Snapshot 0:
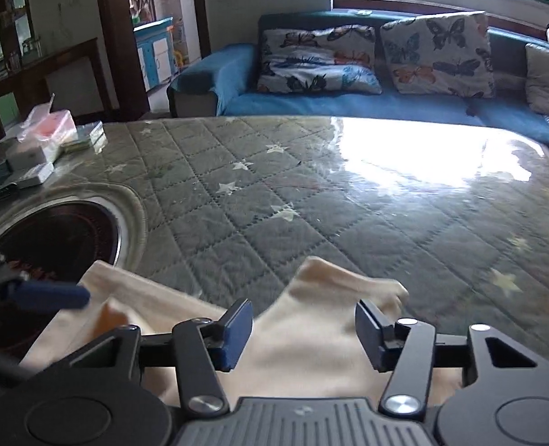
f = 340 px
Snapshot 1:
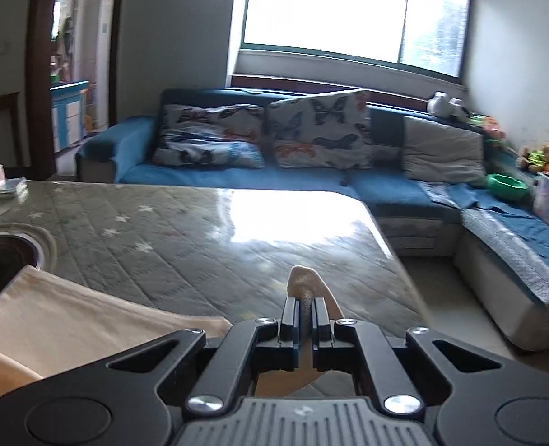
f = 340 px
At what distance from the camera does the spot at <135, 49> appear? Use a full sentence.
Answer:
Seen from the camera, the spot at <135, 49> lies at a depth of 184.5 centimetres.
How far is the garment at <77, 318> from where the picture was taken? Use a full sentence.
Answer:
The camera's distance to the garment at <77, 318> comes out to 28.6 centimetres.
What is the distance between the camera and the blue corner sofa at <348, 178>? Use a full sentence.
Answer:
Looking through the camera, the blue corner sofa at <348, 178> is about 174.0 centimetres away.
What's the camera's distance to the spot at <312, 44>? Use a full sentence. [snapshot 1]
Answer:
The estimated depth of the spot at <312, 44> from the camera is 251.6 centimetres.
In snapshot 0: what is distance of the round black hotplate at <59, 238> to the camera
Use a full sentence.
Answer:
In camera coordinates, the round black hotplate at <59, 238> has a depth of 30.5 centimetres.
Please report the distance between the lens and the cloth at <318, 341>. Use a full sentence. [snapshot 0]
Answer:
The scene depth at the cloth at <318, 341> is 18.5 centimetres.
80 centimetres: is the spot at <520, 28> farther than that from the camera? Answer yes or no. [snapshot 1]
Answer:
yes
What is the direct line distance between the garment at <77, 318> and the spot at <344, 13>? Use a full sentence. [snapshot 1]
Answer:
The estimated distance from the spot at <344, 13> to the garment at <77, 318> is 290.4 centimetres.
